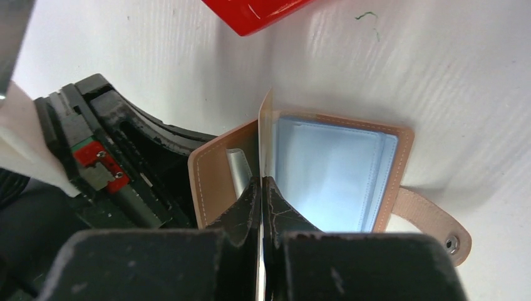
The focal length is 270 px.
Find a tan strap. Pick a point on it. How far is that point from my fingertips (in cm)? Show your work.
Where the fingertips would meet: at (261, 182), depth ≈ 15.0 cm
Tan strap: at (414, 208), depth ≈ 17.8 cm
Forward = object depth − fingertip depth = 17.8 − 15.0 = 2.8 cm
Right of the fingertips ≈ 10.1 cm
Down from the fingertips ≈ 2.1 cm
Distance = √(forward² + right² + down²) = √(2.8² + 10.1² + 2.1²) = 10.7 cm
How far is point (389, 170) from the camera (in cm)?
17.6
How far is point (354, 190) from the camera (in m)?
0.19
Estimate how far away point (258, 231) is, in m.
0.08
